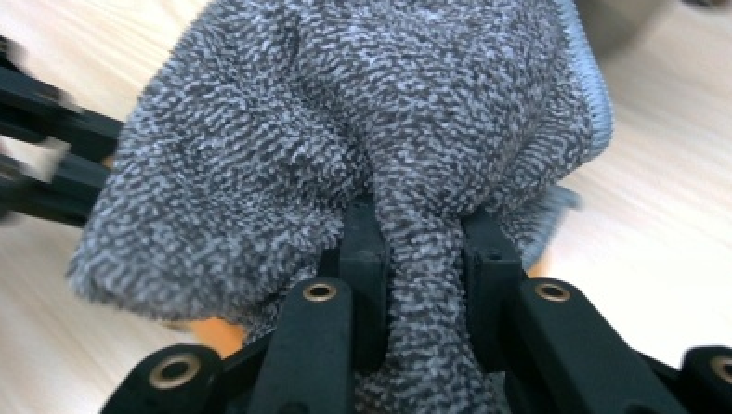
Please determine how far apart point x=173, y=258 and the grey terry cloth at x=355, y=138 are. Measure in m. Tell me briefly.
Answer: Approximately 0.046 m.
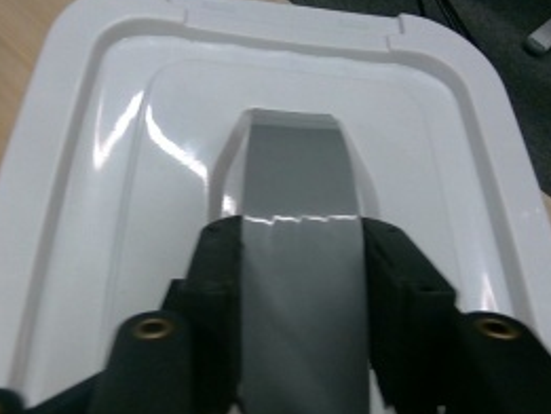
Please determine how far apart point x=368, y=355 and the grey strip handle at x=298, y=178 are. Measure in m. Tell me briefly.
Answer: Approximately 0.042 m.
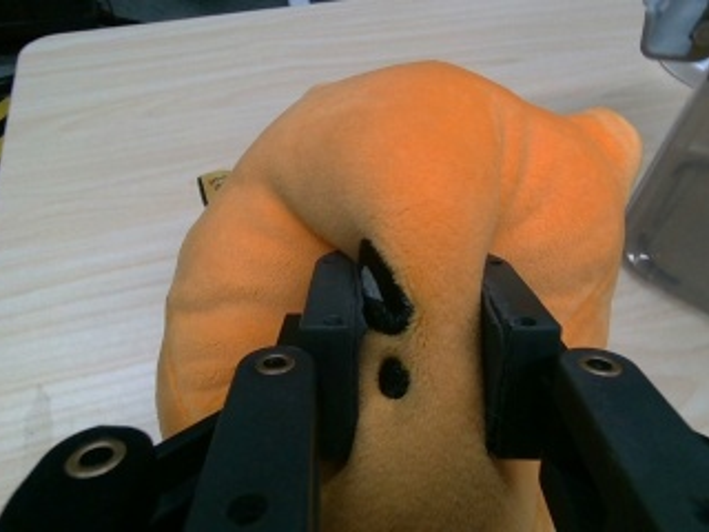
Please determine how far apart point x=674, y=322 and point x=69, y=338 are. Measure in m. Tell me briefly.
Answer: Approximately 0.283 m.
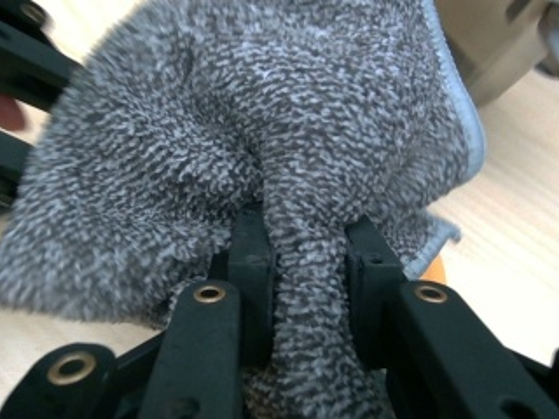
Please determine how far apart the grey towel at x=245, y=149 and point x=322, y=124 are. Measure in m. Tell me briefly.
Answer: Approximately 0.019 m.
